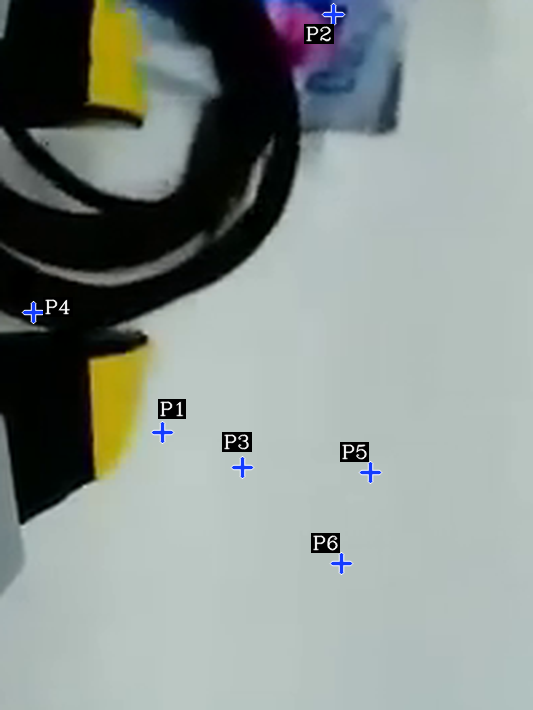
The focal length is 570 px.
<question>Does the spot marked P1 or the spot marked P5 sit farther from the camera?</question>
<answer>The spot marked P5.</answer>
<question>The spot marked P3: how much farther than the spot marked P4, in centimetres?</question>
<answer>Approximately 3.1 cm.</answer>
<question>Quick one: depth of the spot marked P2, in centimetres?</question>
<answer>Approximately 14.9 cm.</answer>
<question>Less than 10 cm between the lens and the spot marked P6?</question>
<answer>Nope.</answer>
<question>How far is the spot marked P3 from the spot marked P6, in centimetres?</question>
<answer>Approximately 4.2 cm.</answer>
